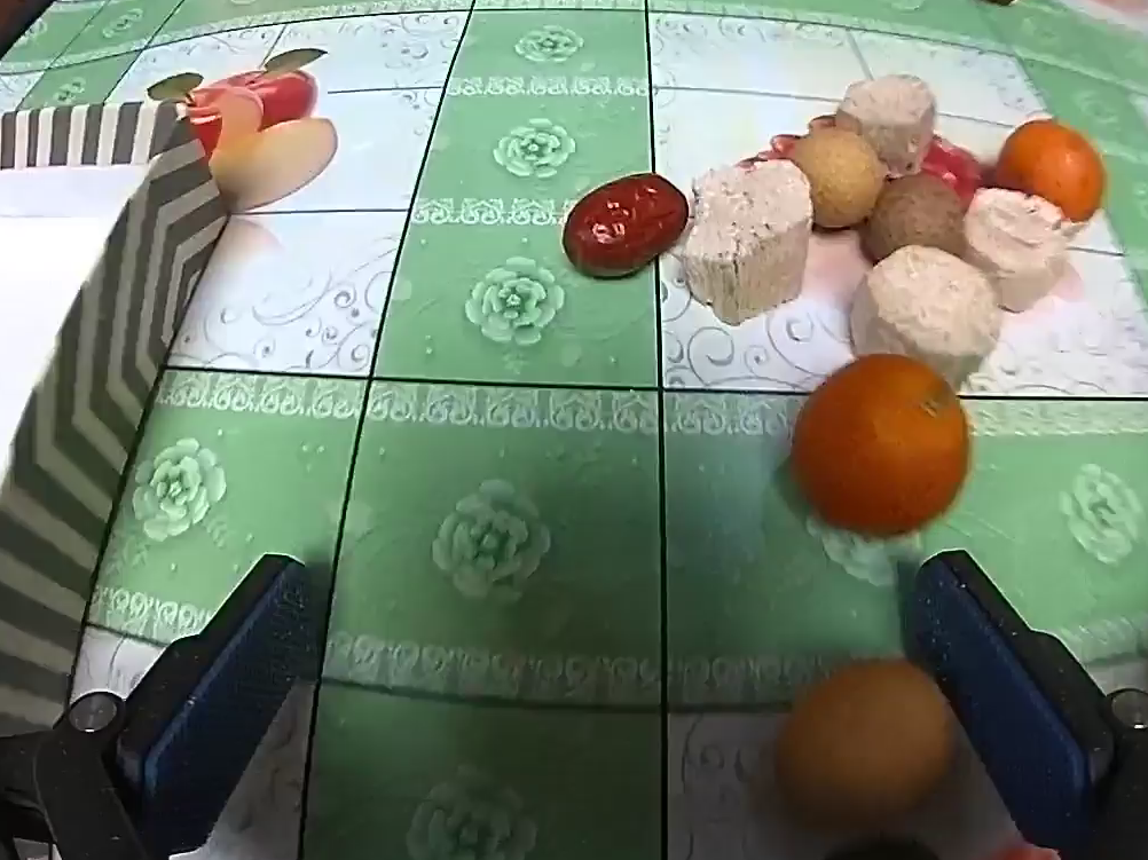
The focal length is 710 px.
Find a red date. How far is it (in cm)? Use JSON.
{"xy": [623, 222], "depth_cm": 14.2}
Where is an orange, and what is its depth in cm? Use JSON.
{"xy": [881, 442], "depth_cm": 10.2}
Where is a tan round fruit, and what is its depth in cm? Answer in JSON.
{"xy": [864, 743], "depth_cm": 8.3}
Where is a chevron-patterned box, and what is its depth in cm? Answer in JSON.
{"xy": [123, 337], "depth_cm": 11.8}
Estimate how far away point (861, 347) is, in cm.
13.7
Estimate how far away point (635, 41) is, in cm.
20.2
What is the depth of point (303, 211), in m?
0.16
